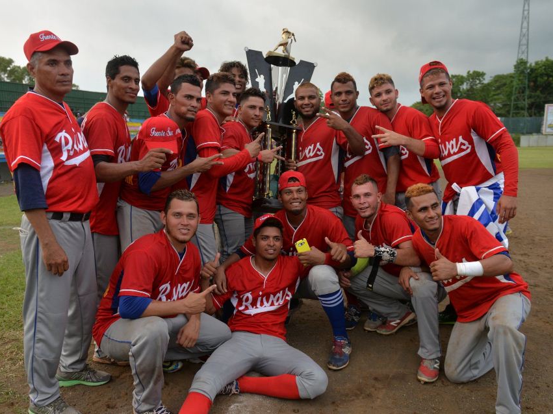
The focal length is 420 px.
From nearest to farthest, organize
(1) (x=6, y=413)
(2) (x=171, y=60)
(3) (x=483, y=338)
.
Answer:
(1) (x=6, y=413) → (3) (x=483, y=338) → (2) (x=171, y=60)

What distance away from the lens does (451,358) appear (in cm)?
340

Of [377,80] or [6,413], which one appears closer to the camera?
[6,413]

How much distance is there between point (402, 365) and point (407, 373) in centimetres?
13

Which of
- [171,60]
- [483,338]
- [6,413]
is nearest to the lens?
[6,413]

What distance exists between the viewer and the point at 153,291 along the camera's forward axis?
10.5 feet

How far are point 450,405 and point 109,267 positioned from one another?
2.98 meters

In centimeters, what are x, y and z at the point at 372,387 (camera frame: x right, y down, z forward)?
(75, 141, 329)

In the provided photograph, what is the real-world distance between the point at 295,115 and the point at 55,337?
137 inches

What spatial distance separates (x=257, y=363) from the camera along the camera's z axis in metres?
3.30

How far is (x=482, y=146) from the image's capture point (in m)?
4.07

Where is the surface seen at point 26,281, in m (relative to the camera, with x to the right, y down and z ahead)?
(-1.68, 0.50, 2.75)

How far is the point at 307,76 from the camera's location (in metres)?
5.34

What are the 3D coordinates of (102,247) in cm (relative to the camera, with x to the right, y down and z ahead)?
(-154, 36, 365)

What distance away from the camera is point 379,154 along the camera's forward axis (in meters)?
4.66

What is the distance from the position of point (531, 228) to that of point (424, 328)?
654 centimetres

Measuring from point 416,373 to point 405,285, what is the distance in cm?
72

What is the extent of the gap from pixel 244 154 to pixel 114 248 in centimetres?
146

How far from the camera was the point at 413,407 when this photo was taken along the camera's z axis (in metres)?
3.05

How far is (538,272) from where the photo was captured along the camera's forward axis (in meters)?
5.99

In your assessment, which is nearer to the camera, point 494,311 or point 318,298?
point 494,311

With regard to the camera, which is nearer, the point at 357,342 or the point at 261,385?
the point at 261,385

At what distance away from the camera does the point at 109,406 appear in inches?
118
